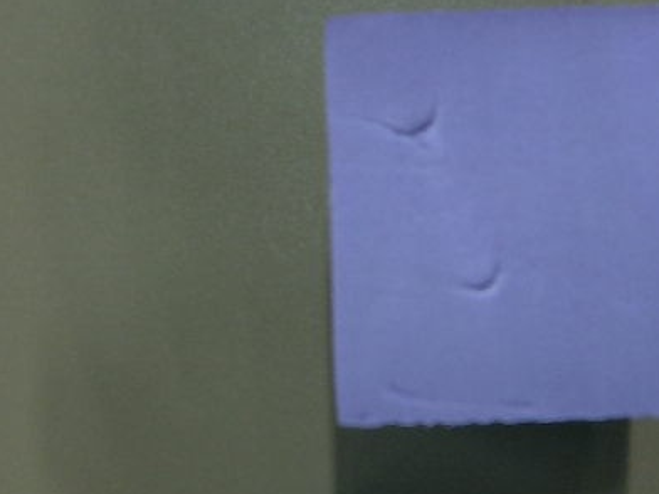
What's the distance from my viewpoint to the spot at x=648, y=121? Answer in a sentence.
The spot at x=648, y=121 sits 4.3 in from the camera.
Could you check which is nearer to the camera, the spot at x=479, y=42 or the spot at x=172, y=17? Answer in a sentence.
Weighing the spot at x=479, y=42 against the spot at x=172, y=17 for camera distance, the nearer is the spot at x=479, y=42.
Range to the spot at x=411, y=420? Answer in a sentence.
From the lens, the spot at x=411, y=420 is about 4.3 in away.
